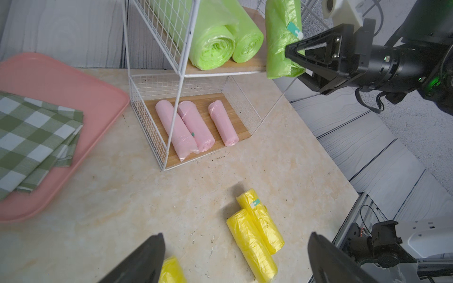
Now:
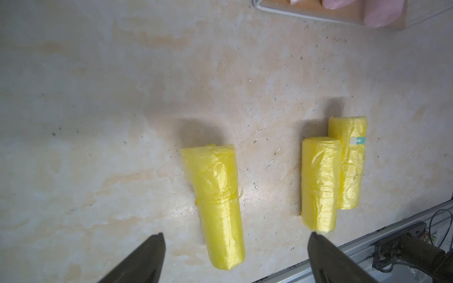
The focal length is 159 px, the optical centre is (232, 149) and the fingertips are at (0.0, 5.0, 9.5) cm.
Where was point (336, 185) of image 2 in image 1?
[257, 238]
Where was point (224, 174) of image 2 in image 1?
[170, 280]
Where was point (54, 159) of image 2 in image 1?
out of view
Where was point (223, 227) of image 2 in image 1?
out of view
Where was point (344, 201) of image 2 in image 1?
[273, 246]
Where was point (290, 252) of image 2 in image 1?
out of view
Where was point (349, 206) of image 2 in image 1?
[278, 247]
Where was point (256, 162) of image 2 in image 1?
[200, 256]
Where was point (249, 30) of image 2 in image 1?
[164, 182]
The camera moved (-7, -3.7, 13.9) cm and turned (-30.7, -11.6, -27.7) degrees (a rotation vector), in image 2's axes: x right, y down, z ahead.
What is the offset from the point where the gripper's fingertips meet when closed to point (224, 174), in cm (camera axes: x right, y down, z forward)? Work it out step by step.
In image 1: (170, 280)
Lens distortion: small, but non-square pixels can throw off triangulation
Estimated depth ≈ 17.1 cm
Right of the camera ≈ -0.9 cm
Down from the camera ≈ 2.5 cm
From the fingertips = (right, down, depth) - fingertips = (-0.9, 2.5, 17.1) - (0.0, 5.0, 9.5) = (-0.9, -2.5, 7.6) cm
Between the fingers? no
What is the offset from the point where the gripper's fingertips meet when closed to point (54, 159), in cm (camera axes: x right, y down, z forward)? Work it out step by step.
In image 1: out of view, so can't triangulate
Estimated depth ≈ 15.6 cm
Right of the camera ≈ -17.5 cm
Down from the camera ≈ 0.8 cm
From the fingertips = (right, down, depth) - fingertips = (-17.5, 0.8, 15.6) - (0.0, 5.0, 9.5) = (-17.5, -4.2, 6.1) cm
Between the fingers? no
